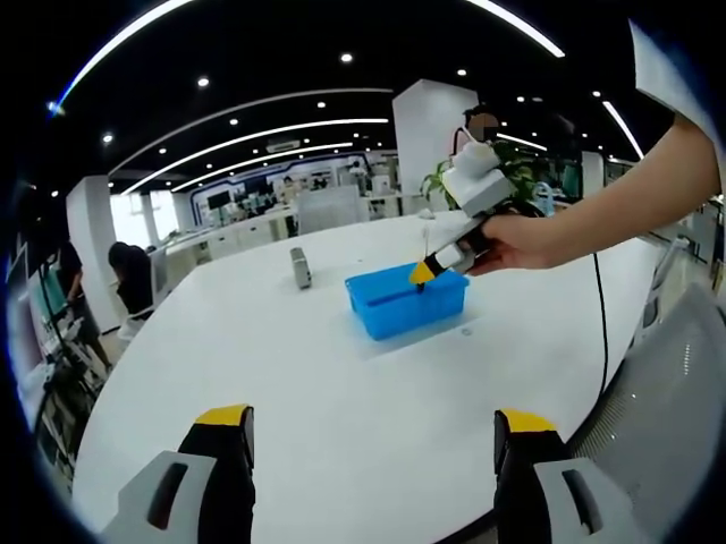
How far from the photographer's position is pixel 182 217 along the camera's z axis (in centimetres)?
422.5

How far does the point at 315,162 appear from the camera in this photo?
179.76 inches

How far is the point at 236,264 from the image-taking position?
0.804 meters

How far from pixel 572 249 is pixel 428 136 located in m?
3.134

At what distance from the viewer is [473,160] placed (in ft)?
0.692

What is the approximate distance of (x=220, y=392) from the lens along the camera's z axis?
0.826 feet

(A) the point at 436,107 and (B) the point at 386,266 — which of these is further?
(A) the point at 436,107

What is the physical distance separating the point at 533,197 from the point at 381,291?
2.127ft

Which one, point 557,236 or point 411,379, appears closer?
point 557,236

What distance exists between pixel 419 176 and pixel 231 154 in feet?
13.876

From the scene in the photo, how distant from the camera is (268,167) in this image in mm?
4423

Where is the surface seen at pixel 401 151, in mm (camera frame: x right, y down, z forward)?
(391, -2200, 3241)

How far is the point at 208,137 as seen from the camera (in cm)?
283.2

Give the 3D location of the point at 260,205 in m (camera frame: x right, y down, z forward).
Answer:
(-2.513, -1.904, 4.543)

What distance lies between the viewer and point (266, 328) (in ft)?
1.275

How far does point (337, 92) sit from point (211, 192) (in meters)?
3.745

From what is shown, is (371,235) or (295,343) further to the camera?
(371,235)

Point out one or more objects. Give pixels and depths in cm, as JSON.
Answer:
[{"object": "container", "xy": [397, 312], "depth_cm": 32.3}]
